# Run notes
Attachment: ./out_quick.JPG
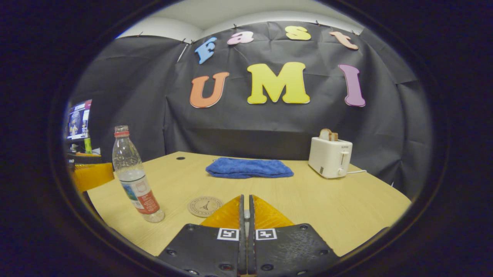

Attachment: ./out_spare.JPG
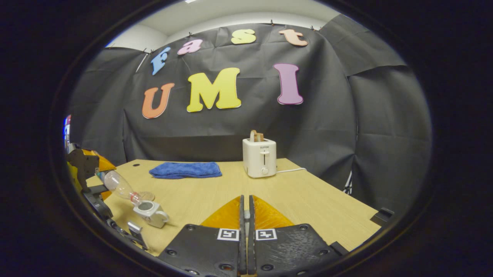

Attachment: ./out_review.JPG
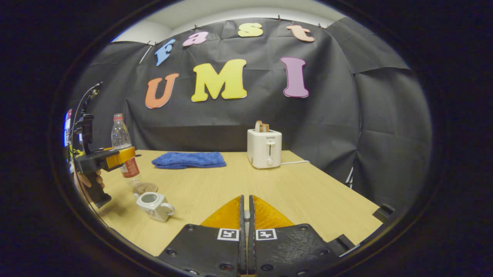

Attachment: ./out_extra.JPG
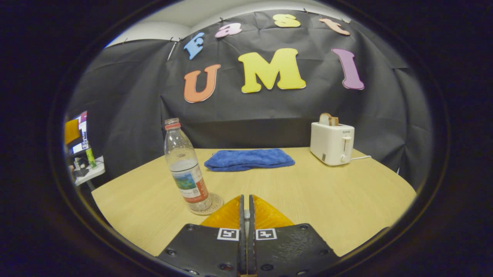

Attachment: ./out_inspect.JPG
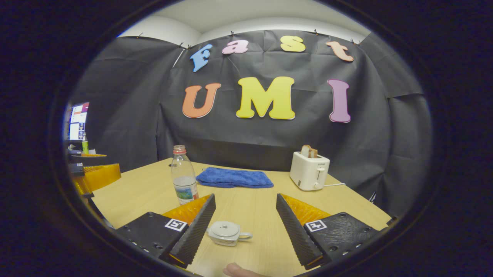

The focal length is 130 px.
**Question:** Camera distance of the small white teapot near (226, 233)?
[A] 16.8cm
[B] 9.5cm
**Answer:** [A] 16.8cm

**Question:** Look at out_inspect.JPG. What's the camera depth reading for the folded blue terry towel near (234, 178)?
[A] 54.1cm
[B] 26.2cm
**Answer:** [A] 54.1cm

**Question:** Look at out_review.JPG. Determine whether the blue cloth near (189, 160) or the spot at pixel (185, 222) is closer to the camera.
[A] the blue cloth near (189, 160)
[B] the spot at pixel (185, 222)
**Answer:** [B] the spot at pixel (185, 222)

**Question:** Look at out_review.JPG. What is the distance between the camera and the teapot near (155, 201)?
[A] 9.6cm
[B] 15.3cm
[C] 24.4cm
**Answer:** [B] 15.3cm

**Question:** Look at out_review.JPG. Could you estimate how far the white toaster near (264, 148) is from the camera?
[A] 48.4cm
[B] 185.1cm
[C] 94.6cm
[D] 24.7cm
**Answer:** [A] 48.4cm

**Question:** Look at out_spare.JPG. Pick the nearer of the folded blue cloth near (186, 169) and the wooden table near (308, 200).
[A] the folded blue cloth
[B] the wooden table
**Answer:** [B] the wooden table

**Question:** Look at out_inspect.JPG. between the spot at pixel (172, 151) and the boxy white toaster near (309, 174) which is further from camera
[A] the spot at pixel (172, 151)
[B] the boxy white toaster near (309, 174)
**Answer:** [A] the spot at pixel (172, 151)

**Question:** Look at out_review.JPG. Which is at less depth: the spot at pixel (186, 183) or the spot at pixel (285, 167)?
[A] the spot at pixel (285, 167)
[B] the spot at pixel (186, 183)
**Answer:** [B] the spot at pixel (186, 183)

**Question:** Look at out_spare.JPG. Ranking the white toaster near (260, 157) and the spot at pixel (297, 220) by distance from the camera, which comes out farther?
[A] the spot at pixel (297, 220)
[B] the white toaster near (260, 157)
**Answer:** [B] the white toaster near (260, 157)

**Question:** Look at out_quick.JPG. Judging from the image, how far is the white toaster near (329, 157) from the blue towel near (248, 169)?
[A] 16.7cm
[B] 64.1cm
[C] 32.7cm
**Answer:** [C] 32.7cm

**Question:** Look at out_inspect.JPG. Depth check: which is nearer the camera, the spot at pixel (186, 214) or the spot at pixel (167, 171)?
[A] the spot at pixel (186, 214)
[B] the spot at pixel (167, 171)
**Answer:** [A] the spot at pixel (186, 214)

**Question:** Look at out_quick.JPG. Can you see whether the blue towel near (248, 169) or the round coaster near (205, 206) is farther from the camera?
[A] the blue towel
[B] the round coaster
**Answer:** [A] the blue towel

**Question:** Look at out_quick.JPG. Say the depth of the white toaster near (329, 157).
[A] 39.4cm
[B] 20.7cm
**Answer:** [A] 39.4cm

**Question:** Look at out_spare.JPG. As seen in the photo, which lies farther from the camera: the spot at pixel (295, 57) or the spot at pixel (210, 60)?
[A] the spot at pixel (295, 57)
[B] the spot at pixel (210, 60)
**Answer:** [B] the spot at pixel (210, 60)

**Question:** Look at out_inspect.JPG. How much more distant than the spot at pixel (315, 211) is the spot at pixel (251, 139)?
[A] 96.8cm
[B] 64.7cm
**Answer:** [B] 64.7cm

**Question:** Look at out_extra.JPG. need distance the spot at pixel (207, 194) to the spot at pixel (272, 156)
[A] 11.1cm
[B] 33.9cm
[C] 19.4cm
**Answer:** [B] 33.9cm

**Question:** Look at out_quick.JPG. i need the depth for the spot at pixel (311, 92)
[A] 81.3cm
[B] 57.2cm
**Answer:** [B] 57.2cm

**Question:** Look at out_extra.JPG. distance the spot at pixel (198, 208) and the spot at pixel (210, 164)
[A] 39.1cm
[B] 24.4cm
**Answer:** [B] 24.4cm

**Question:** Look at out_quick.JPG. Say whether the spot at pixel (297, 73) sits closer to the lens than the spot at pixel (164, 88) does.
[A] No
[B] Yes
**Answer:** [B] Yes

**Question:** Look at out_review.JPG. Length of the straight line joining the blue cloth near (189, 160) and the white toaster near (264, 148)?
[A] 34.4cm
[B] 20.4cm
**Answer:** [A] 34.4cm

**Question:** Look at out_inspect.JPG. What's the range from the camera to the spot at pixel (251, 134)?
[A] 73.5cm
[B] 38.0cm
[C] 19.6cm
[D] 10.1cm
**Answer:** [A] 73.5cm

